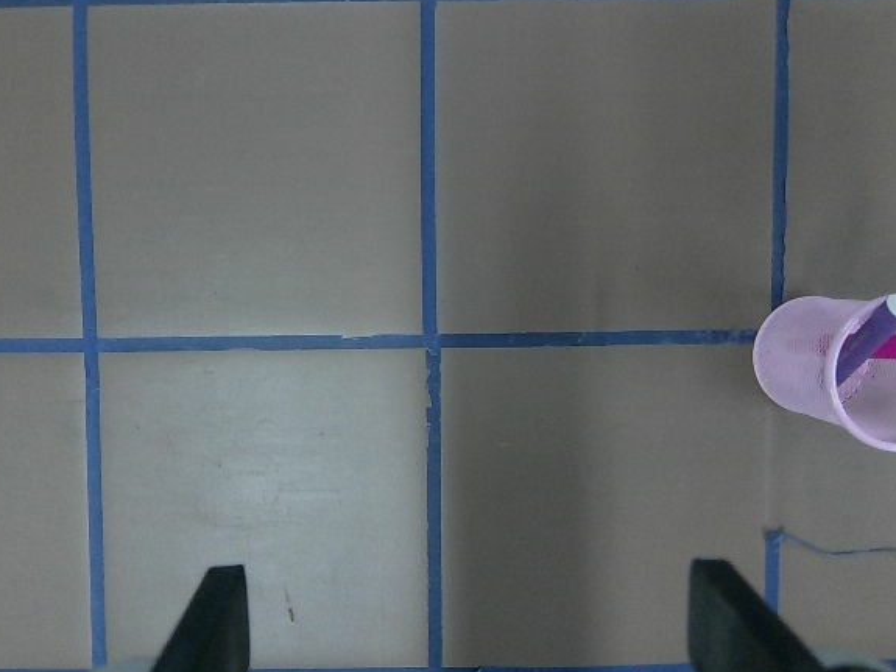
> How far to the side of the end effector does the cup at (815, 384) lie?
right 228 mm
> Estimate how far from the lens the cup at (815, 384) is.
430 mm
